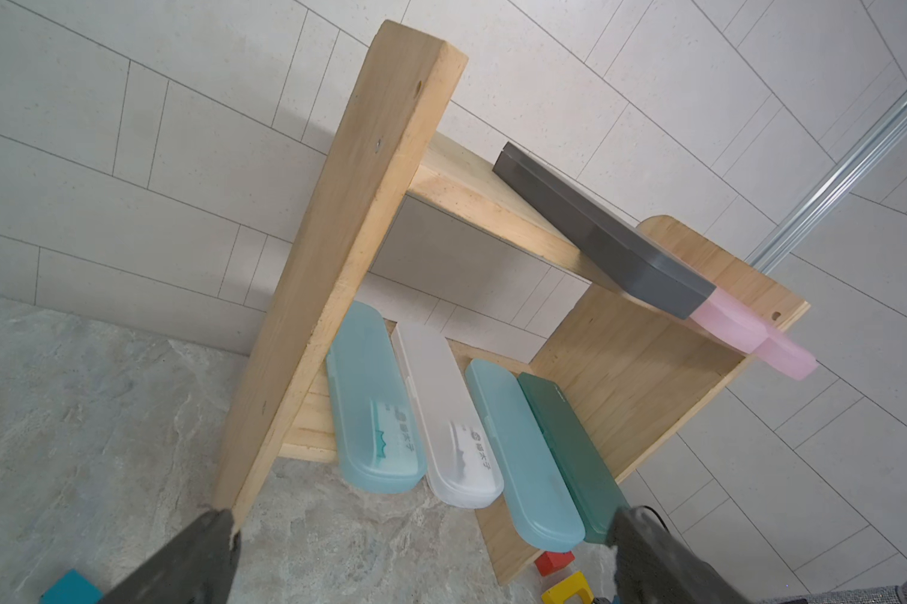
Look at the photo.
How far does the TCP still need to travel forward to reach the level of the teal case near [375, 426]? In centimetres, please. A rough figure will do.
~19 cm
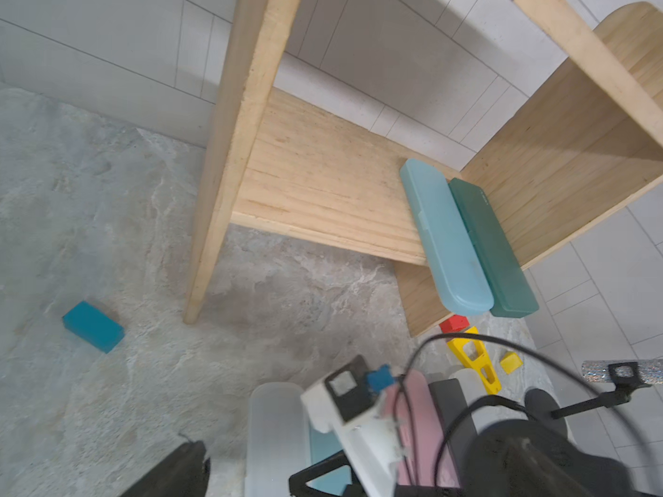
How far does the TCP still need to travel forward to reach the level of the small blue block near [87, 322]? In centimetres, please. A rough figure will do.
~21 cm
